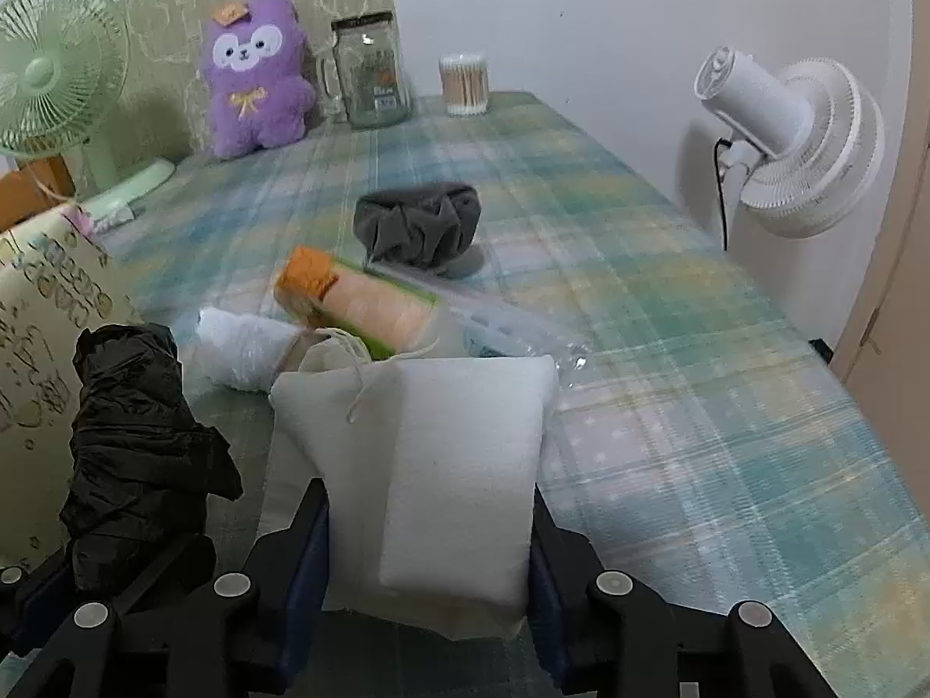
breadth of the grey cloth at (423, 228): 3.7 centimetres
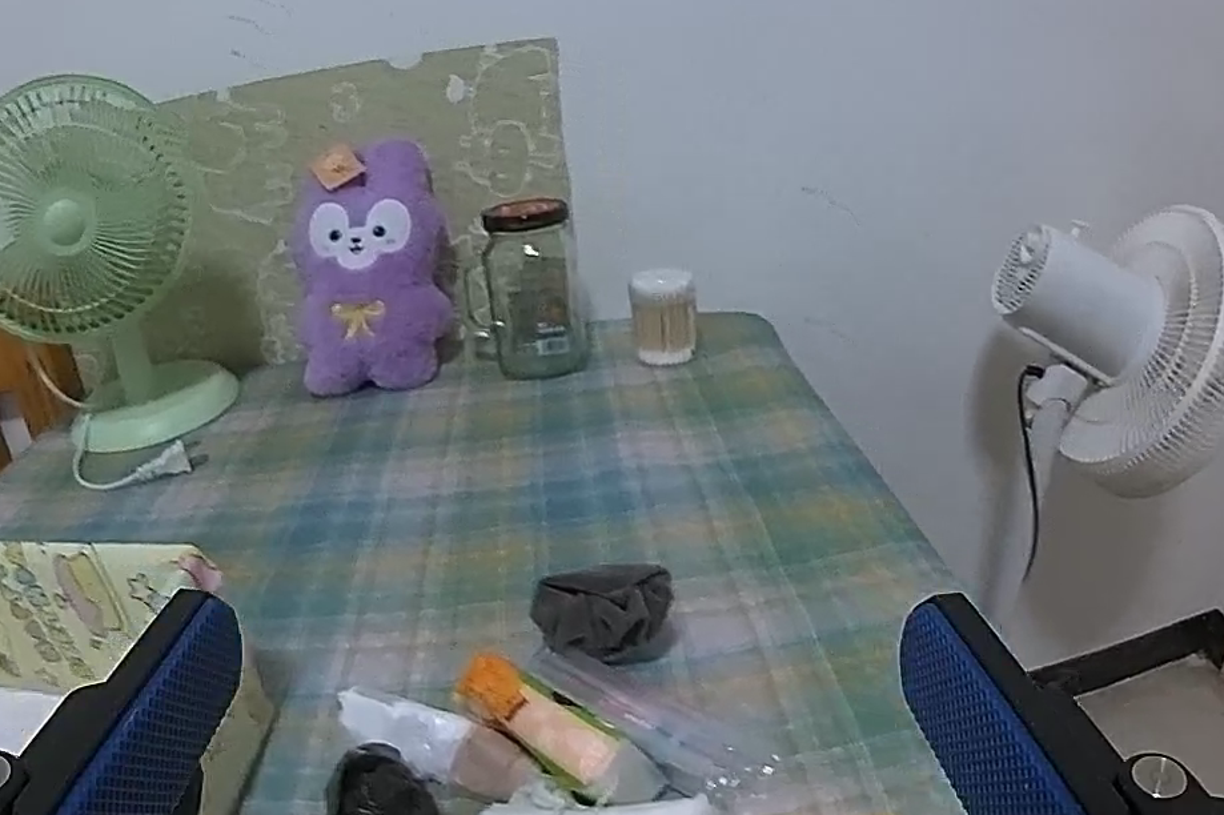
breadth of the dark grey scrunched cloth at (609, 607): 5.7 centimetres
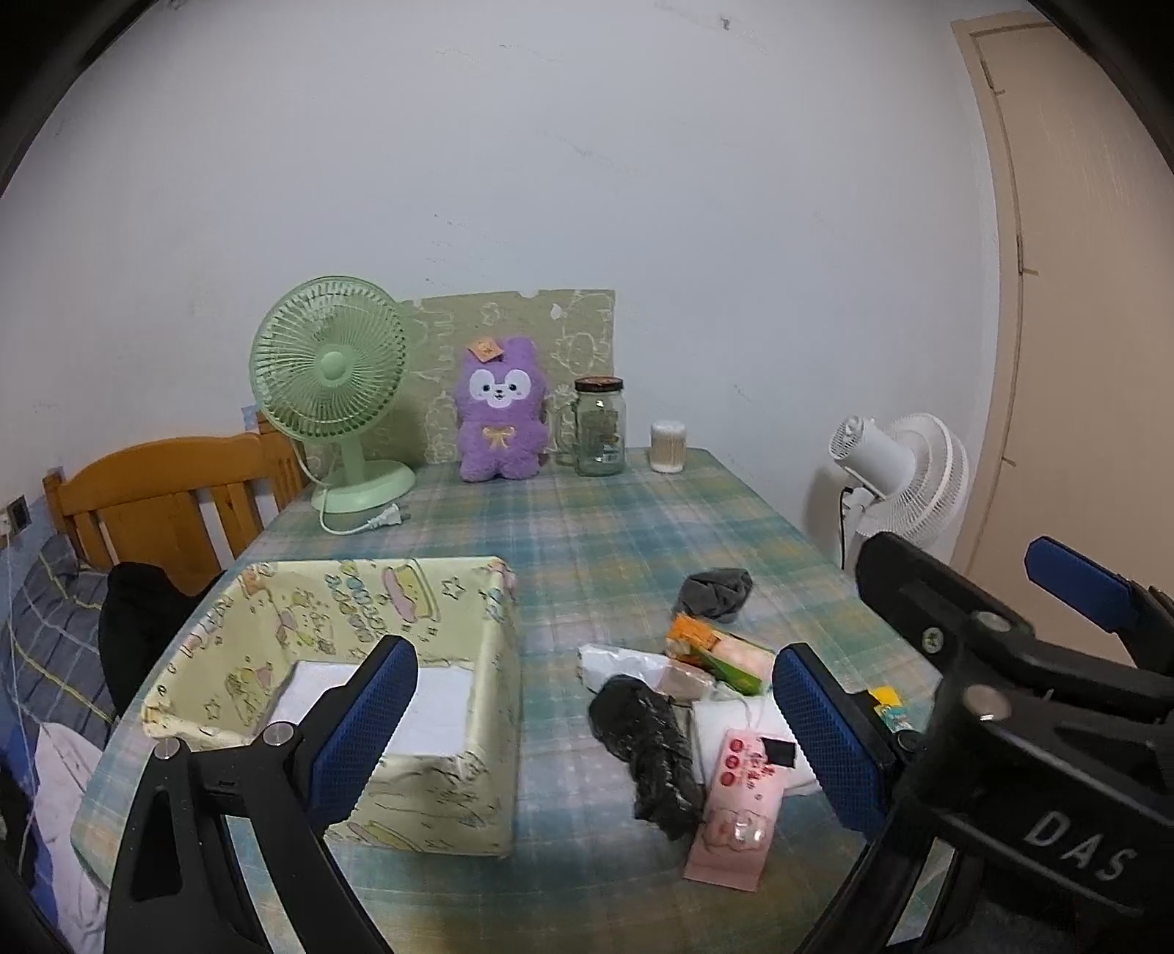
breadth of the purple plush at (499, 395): 12.8 centimetres
